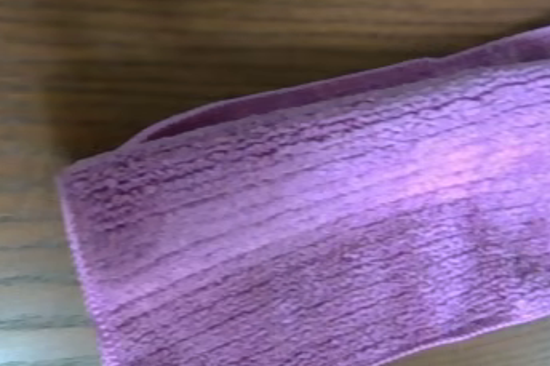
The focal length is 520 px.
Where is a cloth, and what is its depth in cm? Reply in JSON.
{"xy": [342, 221], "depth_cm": 19.2}
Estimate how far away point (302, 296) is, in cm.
19.6
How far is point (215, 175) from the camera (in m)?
0.172
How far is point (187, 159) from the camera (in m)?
0.169
